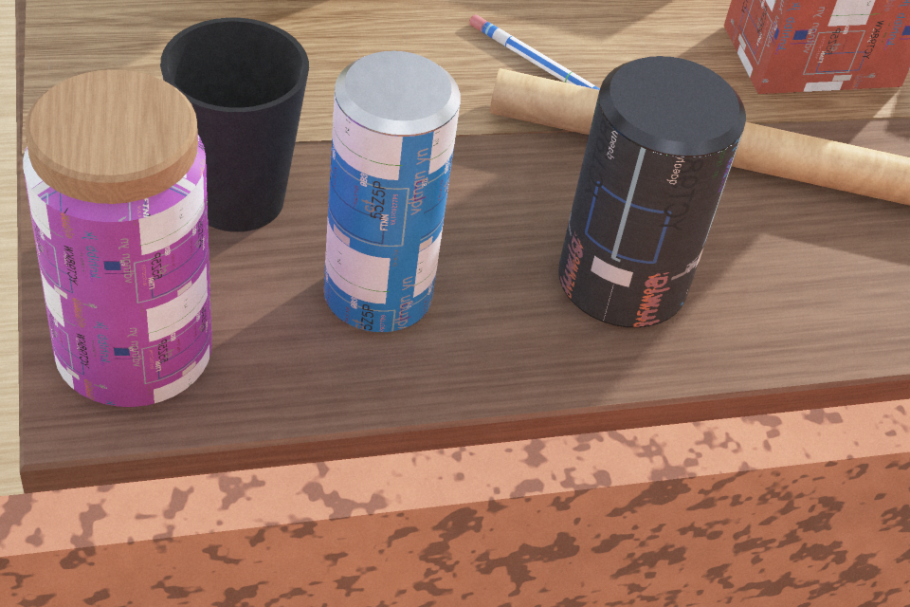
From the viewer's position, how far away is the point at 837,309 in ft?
2.38

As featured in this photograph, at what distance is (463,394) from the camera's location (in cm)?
66.4

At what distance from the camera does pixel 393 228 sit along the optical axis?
625 mm

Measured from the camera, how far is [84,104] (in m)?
0.56

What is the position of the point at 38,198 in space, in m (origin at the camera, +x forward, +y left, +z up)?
(0.551, 0.161, 0.040)

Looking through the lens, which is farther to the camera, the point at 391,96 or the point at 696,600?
the point at 391,96

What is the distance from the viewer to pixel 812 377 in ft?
2.27

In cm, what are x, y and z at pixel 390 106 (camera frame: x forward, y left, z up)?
(58.9, 2.7, 8.1)

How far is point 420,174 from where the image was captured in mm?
605

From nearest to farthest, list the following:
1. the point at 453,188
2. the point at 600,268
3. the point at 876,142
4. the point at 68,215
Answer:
the point at 68,215 < the point at 600,268 < the point at 453,188 < the point at 876,142

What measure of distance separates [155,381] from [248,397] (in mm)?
46

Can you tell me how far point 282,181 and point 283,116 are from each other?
5.2 cm

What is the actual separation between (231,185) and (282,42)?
7.3cm

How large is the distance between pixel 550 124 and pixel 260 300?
19.9 cm

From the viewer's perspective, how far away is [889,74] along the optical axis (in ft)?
2.75

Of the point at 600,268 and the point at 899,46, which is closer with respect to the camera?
the point at 600,268

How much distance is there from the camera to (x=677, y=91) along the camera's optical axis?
0.63m
